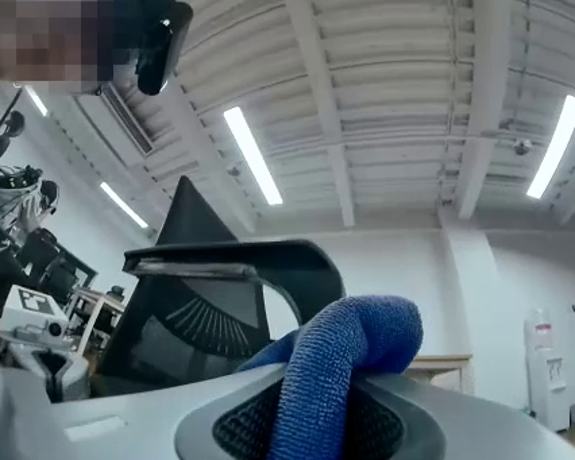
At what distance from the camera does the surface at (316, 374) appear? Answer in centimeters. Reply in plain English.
The z-distance from the camera to the surface at (316, 374) is 6.3 cm.
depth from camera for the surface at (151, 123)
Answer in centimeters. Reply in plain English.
Looking through the camera, the surface at (151, 123) is about 255.0 cm away.
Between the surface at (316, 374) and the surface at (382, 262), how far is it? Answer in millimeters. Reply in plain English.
The surface at (382, 262) and the surface at (316, 374) sit about 2689 mm from each other.
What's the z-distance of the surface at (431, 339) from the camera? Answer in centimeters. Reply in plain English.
From where the picture was taken, the surface at (431, 339) is about 162.2 cm away.
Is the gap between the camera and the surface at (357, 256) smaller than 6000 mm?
Yes
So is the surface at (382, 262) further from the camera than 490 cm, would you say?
No
